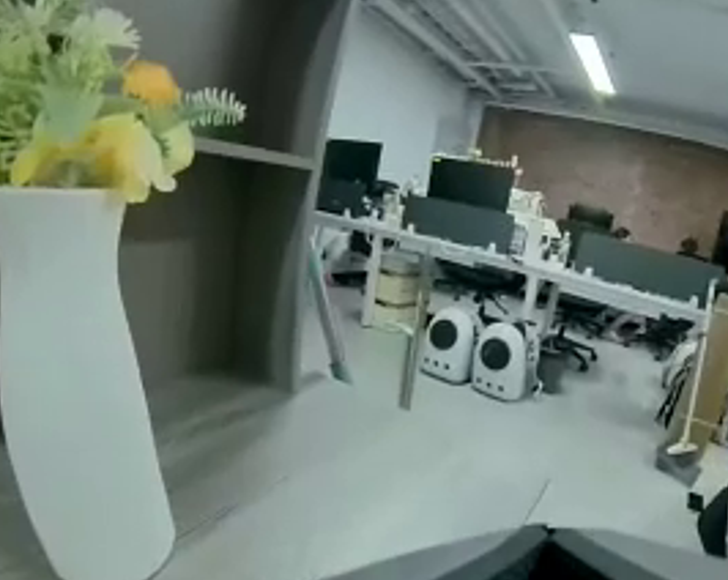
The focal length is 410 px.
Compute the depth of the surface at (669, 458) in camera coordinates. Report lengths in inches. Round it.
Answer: 56 in
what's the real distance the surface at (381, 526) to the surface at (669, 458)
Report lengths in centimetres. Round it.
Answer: 184 cm
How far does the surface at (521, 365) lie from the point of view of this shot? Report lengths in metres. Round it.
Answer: 2.06 m
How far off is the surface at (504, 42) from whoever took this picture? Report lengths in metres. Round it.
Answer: 3.80 m
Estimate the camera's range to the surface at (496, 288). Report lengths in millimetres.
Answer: 3145 mm
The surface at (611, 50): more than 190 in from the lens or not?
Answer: No
